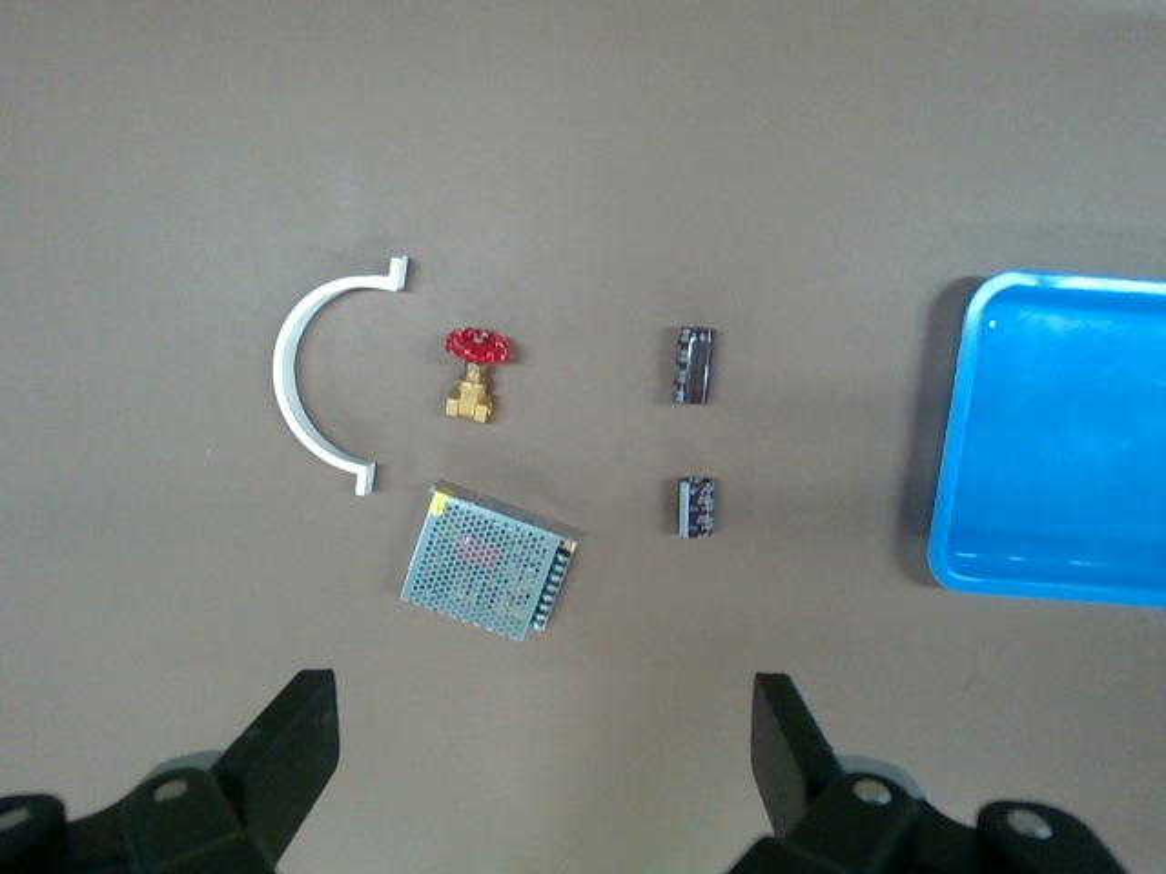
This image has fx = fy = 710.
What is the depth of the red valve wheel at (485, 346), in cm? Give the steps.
Physical size ~ 5.0 cm
Edge pixels: (445, 346), (509, 346)
Size in pixels = 509 - 445 = 64 px
Distance from the camera = focal length * physical size / size in pixels = 710 * 5.0 / 64 = 55.5 cm
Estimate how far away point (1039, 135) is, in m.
0.56
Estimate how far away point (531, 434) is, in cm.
60.5
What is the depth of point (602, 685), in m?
0.64
